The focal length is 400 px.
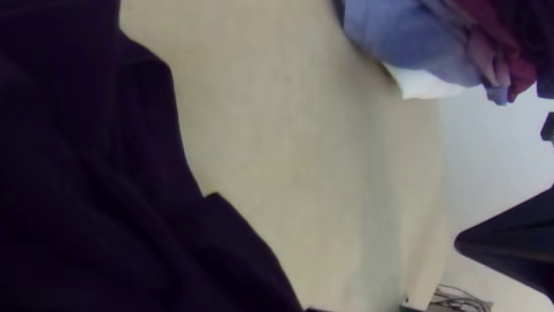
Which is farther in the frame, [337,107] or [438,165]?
[438,165]

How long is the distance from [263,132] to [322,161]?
0.07 meters

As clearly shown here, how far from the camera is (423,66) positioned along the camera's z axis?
33.5 cm

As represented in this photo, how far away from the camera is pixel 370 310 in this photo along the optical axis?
372mm

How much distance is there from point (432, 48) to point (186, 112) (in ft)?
0.78

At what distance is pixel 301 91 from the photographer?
0.866 ft

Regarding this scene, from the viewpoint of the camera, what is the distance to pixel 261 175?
0.761 ft

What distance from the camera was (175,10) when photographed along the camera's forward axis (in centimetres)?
18.2

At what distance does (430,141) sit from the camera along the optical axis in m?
0.50

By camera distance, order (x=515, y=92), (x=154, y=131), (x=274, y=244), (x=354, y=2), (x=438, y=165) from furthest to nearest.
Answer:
(x=438, y=165) → (x=515, y=92) → (x=354, y=2) → (x=274, y=244) → (x=154, y=131)

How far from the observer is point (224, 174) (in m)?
0.21

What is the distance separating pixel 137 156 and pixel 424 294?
20.12 inches

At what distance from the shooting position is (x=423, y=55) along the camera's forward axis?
0.32 m

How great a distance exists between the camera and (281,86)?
0.25m

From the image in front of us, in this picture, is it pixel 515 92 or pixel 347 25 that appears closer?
pixel 347 25

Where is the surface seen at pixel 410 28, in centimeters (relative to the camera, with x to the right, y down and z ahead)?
(11.5, -10.9, 31.2)

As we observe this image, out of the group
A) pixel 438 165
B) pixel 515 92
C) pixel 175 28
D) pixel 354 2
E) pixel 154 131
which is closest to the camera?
pixel 154 131

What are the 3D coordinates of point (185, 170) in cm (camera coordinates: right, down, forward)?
(-4.0, 0.6, 17.3)

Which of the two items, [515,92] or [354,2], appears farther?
[515,92]

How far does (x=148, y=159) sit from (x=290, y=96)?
0.12 meters

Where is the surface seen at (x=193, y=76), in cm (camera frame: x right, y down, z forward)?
(-4.0, -4.0, 19.1)

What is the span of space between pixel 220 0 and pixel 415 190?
33.9cm

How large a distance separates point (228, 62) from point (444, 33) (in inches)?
8.47
